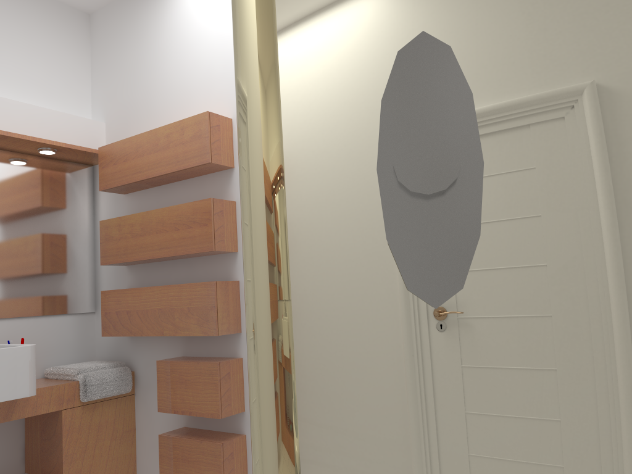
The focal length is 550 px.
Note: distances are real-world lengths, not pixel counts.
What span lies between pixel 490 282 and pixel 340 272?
2.3 inches

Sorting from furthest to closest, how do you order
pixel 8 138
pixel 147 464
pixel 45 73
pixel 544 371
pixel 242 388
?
pixel 45 73 → pixel 147 464 → pixel 8 138 → pixel 242 388 → pixel 544 371

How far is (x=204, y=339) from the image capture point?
2.71 metres

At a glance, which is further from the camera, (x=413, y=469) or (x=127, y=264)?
(x=127, y=264)

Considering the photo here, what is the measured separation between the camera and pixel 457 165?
0.20 meters

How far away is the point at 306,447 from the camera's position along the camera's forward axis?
0.71 feet

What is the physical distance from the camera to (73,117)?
3115 mm

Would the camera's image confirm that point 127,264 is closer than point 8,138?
No

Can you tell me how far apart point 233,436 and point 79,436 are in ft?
2.71

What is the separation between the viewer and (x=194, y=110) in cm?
284

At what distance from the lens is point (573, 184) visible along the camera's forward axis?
0.21 m

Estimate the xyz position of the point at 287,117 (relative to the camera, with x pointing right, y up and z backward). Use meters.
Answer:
(-0.01, 0.05, -0.23)

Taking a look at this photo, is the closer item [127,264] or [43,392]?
[43,392]

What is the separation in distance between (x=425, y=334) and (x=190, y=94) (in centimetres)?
285

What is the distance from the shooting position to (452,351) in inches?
8.3

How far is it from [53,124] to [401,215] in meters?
3.22

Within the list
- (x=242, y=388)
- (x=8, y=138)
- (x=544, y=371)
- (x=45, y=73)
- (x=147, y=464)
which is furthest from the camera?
(x=45, y=73)

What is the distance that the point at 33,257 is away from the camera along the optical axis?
2.97 meters

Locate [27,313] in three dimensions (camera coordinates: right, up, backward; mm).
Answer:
(-1536, -409, -2915)

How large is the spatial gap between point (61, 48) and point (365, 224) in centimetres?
358

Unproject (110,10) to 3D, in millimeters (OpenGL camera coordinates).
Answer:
(-1247, 1375, -3317)

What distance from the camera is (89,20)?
135 inches
